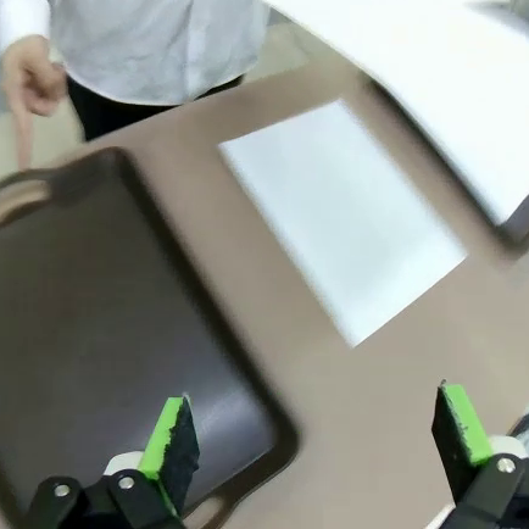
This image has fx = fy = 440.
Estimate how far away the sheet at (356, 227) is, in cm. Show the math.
True size ≈ 29.5 cm
Endpoints: (281, 122), (410, 303)
Size in pixels = √((410 − 281)² + (303 − 122)²) = 222 px
Distance = focal length × true size ÷ size in pixels = 440 × 29.5 ÷ 222 = 58.5 cm
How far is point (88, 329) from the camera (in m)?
0.404
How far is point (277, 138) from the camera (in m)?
0.572
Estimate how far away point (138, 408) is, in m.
0.388
